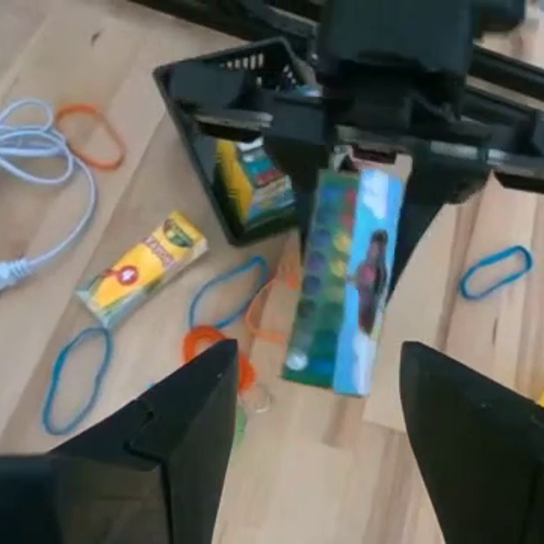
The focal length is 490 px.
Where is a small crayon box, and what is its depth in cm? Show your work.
Pixel: (115, 292)
Edge pixels: (92, 310), (196, 228)
Size in pixels = √((196 - 92)² + (310 - 228)²) = 132 px
True size ≈ 9.5 cm
Depth = focal length × true size / size in pixels = 490 × 9.5 / 132 = 35.3 cm
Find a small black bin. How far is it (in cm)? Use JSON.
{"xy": [266, 59], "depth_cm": 40.5}
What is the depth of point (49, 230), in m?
0.375
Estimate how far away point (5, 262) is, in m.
0.346
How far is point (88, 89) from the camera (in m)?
0.426
